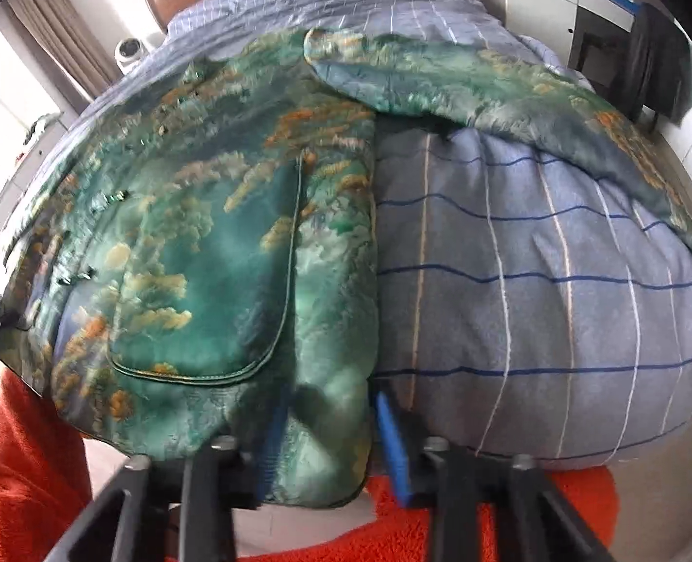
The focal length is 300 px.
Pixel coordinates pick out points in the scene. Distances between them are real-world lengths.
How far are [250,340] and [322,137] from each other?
0.150 meters

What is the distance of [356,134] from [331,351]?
152mm

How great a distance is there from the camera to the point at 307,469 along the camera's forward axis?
3.74 inches

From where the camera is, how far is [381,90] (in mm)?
213

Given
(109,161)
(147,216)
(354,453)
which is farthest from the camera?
(109,161)

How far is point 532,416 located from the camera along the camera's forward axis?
0.110m

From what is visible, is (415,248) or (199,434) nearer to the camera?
(199,434)

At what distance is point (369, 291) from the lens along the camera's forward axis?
130mm

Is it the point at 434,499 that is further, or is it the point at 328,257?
the point at 328,257

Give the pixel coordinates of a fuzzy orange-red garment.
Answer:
[34, 457]

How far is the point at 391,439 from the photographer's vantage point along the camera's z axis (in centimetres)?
8.2

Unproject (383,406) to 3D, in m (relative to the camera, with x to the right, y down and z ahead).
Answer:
(0.014, 0.044, 0.098)

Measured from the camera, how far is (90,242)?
215mm

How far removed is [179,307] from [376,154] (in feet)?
0.542

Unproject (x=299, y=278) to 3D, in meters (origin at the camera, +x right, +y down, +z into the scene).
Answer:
(-0.021, -0.001, 0.135)

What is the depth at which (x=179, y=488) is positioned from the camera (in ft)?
0.184

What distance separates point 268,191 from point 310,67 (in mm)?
195

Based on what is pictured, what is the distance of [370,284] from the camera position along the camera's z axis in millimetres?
132
